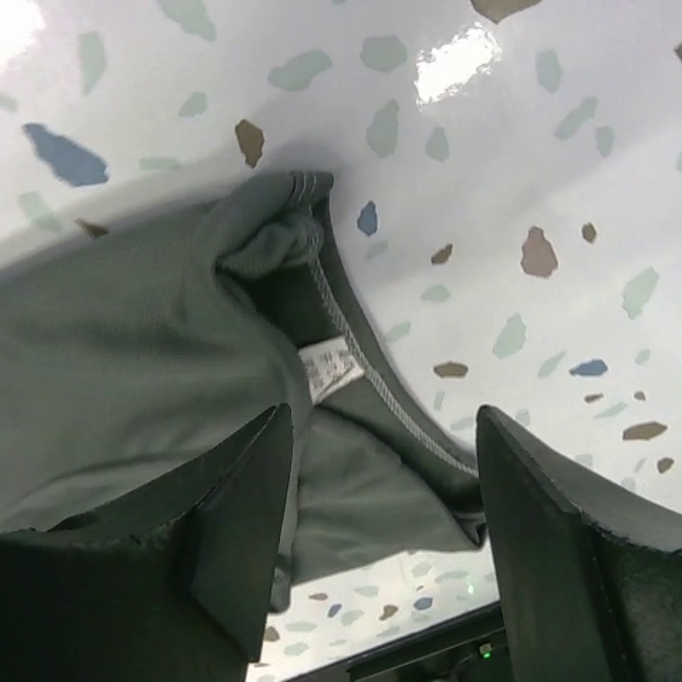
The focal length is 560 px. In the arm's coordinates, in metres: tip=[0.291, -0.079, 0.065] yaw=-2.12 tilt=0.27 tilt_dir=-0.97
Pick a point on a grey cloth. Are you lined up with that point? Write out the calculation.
Grey cloth: at (81, 375)
Where the gripper would land: (366, 307)
Error right in the image ≈ -0.095 m
Error up in the image ≈ -0.011 m
Image right, in the arm's axes = (cos(yaw), sin(yaw)) = (cos(-2.12), sin(-2.12)) = (-0.522, -0.853)
Image up, in the arm's axes = (-sin(yaw), cos(yaw)) = (0.853, -0.522)
Move = error right × image right + error up × image up = -0.095 × (-0.522, -0.853) + (-0.011) × (0.853, -0.522) = (0.040, 0.087) m
Target = tip + move = (0.291, -0.079) + (0.040, 0.087) = (0.331, 0.008) m
Length of the move = √(0.040² + 0.087²) = 0.096 m
Lined up (within 0.02 m)? 0.096 ≥ 0.02, so no
